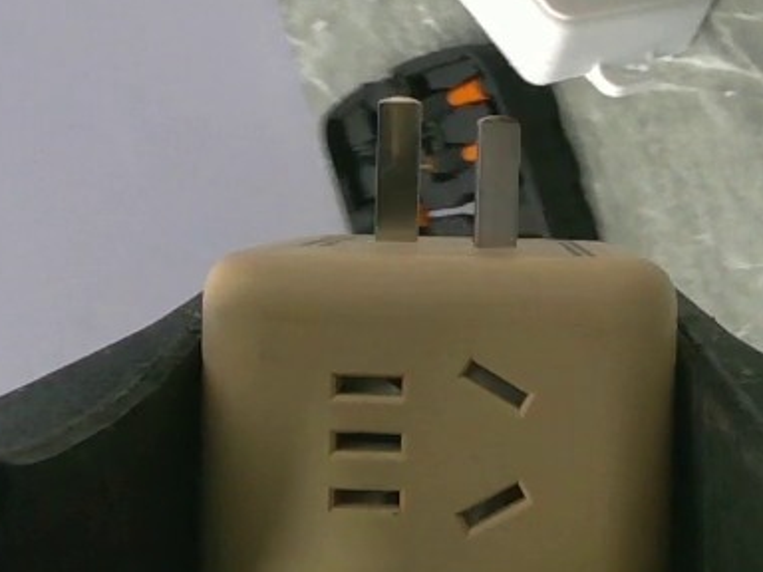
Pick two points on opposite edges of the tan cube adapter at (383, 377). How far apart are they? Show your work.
Actual size ≈ 5.5 cm
Edges: (205, 377), (672, 377)
Apparent size = 672 − 205 = 467 px
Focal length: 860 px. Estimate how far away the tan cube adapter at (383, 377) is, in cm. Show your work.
Depth = focal length × actual size / apparent size = 860 × 5.5 / 467 = 10.1 cm
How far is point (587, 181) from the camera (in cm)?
41.5
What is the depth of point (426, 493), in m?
0.10
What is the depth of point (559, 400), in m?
0.10
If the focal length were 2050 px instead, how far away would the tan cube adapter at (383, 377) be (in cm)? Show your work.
Depth = focal length × actual size / apparent size = 2050 × 5.5 / 467 = 24.1 cm
